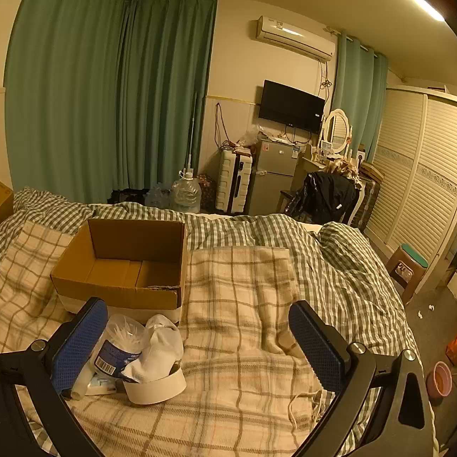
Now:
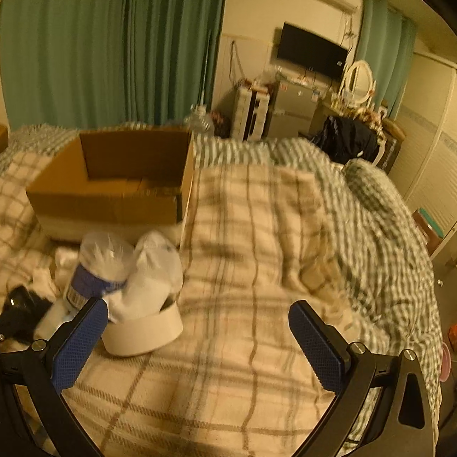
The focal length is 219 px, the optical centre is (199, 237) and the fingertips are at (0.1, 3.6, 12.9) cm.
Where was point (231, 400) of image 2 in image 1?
[224, 430]
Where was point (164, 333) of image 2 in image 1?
[173, 388]
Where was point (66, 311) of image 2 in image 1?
[93, 373]
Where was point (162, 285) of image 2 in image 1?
[170, 355]
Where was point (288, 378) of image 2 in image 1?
[267, 414]
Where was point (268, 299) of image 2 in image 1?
[249, 360]
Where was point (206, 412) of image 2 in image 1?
[208, 438]
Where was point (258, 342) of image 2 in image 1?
[242, 391]
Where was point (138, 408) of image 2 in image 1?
[160, 437]
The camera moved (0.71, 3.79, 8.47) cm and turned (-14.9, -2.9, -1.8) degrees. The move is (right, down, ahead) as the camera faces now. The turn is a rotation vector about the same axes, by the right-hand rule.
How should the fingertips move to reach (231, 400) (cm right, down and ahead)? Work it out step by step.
Same point in image 1: (224, 430)
Lens distortion: too large to triangulate
Depth: about 13.4 cm
Right of the camera: about 2.5 cm
Down from the camera: about 12.7 cm
Offset = (right, down, depth) - fingertips = (2.5, 12.7, 13.4) - (0.1, 3.6, 12.9) = (2.4, 9.1, 0.5) cm
Would the fingertips close on that exact spot? no
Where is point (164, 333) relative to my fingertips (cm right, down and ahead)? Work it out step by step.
Same point in image 1: (173, 388)
Lens distortion: too large to triangulate
Depth: about 17.4 cm
Right of the camera: about -3.0 cm
Down from the camera: about 8.3 cm
Offset = (right, down, depth) - fingertips = (-3.0, 8.3, 17.4) - (0.1, 3.6, 12.9) = (-3.1, 4.7, 4.5) cm
Would the fingertips close on that exact spot? no
